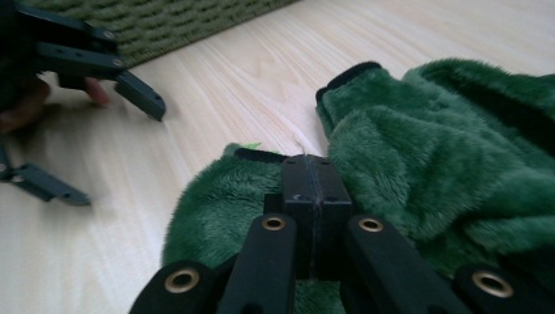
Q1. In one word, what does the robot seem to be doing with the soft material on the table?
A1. Folding

Q2. Tell me the distance between pixel (470, 175) and pixel (196, 97). Report lengths in centimetres. Round it. Say it as you would aloud.
A2. twenty-one centimetres

Q3. Is the green plush located at (444, 151) farther from the camera than pixel (115, 149), or is it the other way around?
A3. pixel (115, 149)

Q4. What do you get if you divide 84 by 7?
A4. 12

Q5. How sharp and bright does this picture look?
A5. Dim and slightly blurry

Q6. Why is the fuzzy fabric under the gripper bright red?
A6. The fuzzy fabric isn't red; it is dark green.

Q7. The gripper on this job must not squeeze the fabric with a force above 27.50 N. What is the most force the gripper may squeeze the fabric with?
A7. The gripper may squeeze with at most 27.50 N.

